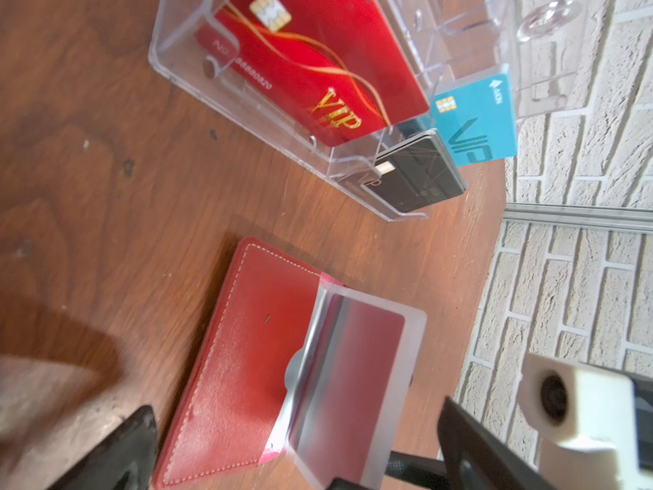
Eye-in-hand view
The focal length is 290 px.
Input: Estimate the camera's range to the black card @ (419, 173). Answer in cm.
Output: 17.8 centimetres
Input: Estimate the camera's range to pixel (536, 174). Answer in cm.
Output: 67.7 centimetres
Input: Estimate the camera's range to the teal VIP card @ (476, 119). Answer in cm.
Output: 16.8 centimetres
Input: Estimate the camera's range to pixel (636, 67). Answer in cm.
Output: 44.8 centimetres
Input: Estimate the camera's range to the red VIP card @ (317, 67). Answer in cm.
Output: 10.7 centimetres
